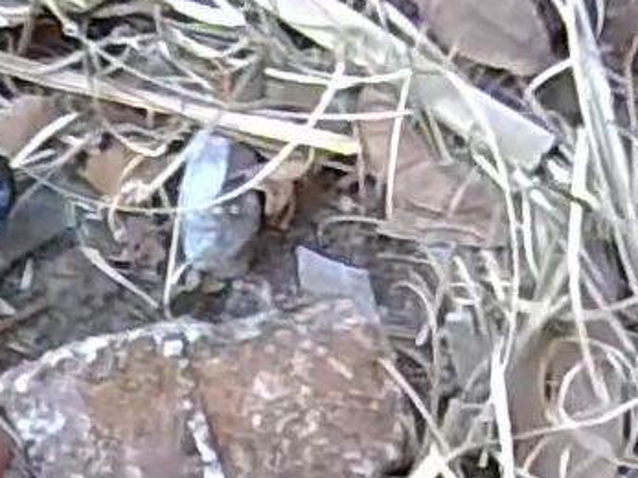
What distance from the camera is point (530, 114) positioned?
0.553 m

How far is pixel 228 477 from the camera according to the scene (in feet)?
1.503

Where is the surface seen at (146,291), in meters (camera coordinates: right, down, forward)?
(-0.085, 0.026, 0.528)

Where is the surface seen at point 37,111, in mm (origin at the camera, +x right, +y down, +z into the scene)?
(-134, -61, 511)

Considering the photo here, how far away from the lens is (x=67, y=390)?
17.72 inches

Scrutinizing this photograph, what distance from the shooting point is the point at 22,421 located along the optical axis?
0.448 m

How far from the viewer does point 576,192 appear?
1.679ft

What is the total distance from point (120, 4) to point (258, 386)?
0.637 feet

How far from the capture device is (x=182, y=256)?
1.709 ft

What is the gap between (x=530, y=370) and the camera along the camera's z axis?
52.3 cm

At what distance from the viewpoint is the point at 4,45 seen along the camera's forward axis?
0.512 metres

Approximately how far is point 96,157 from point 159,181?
3.3 centimetres

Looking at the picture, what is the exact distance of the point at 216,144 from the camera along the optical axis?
51.6cm

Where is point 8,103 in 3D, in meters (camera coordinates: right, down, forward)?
(-0.148, -0.064, 0.508)

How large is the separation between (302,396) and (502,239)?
135mm

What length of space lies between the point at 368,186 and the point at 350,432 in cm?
13.0

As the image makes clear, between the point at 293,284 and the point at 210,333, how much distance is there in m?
0.080

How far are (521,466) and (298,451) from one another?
103mm
